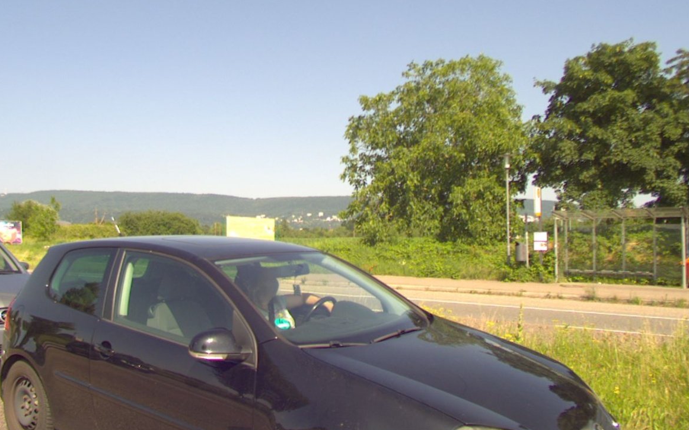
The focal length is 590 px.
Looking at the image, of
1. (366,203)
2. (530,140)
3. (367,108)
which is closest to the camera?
(530,140)

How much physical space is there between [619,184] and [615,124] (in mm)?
3099

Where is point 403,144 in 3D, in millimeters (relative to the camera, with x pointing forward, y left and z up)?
(30502, -2863, 3441)

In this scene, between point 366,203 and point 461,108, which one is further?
point 366,203

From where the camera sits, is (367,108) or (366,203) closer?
(366,203)

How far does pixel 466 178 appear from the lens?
29.2 metres

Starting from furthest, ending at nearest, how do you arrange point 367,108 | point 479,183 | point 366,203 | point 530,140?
point 367,108, point 366,203, point 530,140, point 479,183

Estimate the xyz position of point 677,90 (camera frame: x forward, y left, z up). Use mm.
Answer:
(32923, -16589, 6133)

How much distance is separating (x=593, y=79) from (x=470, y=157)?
5.90 meters

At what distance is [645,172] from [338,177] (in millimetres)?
13960

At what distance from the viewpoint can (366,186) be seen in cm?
3220

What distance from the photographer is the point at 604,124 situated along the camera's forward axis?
28.1 metres

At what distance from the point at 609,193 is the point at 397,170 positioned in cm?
889

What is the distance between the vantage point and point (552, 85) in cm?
2998

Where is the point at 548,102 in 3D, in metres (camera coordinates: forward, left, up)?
(30.28, -9.63, 5.26)

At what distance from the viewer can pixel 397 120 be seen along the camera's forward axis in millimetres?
32724

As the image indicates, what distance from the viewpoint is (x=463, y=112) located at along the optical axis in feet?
99.8

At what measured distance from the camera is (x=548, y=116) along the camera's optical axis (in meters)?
30.1

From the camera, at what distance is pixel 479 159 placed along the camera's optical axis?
29428mm

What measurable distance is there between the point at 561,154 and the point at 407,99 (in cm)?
768

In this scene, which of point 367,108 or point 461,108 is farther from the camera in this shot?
point 367,108

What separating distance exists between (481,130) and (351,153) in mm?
6871

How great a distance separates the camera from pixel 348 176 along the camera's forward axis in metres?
32.4
